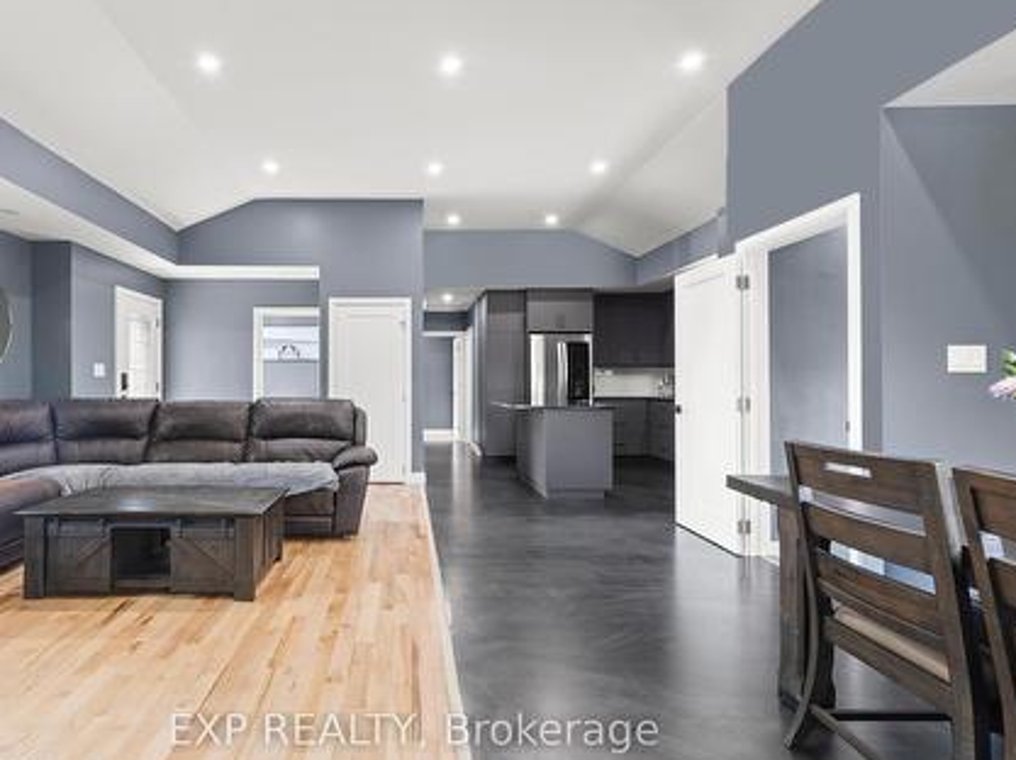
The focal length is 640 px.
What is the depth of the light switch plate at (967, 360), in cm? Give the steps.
Opposite edges: (946, 359), (987, 359)
True size ≈ 17.4 cm
Size in the image = 987 − 946 = 41 px
Distance from the camera = focal length × true size / size in the image = 640 × 17.4 / 41 = 271.6 cm
